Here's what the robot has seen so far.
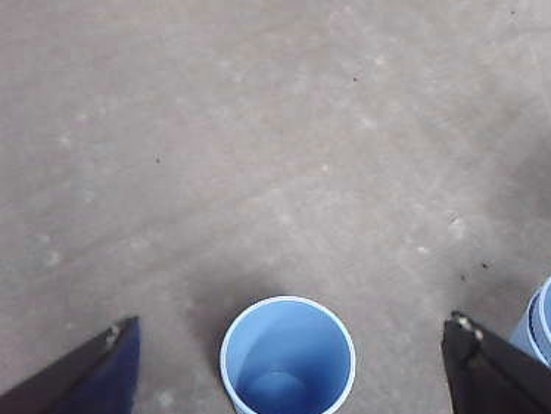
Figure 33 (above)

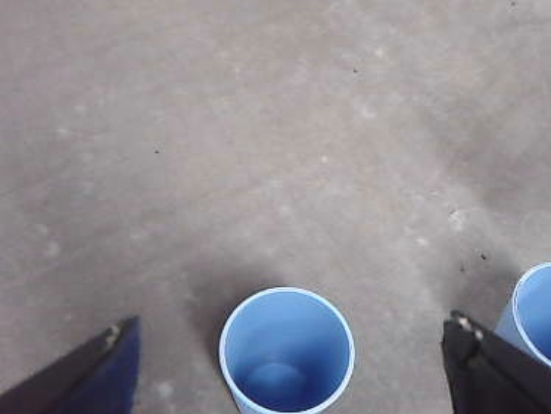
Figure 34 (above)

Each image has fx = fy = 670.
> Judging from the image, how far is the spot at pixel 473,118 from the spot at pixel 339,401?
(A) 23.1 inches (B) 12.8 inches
(B)
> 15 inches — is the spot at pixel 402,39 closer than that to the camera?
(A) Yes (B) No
(B)
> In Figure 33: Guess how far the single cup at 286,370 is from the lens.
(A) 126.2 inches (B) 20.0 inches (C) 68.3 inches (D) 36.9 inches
(B)
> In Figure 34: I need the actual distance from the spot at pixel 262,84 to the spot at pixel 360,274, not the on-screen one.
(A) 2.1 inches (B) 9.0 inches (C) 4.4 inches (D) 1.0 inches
(B)
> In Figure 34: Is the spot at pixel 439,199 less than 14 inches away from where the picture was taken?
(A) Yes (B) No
(B)
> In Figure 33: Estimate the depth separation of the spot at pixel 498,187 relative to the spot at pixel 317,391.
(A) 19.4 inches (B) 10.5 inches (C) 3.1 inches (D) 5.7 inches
(D)
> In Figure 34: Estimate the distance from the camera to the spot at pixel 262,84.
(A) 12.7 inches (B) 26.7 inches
(B)
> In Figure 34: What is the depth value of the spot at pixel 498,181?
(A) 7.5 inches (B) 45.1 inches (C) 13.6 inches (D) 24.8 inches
(D)
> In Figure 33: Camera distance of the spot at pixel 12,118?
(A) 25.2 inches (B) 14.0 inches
(A)
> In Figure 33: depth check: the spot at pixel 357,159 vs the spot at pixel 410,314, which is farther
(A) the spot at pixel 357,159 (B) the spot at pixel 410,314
(A)
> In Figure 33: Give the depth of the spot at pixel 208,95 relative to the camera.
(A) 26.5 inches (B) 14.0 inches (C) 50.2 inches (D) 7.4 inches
(A)
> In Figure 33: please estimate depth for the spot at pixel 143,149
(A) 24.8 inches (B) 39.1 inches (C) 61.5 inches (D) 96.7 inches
(A)
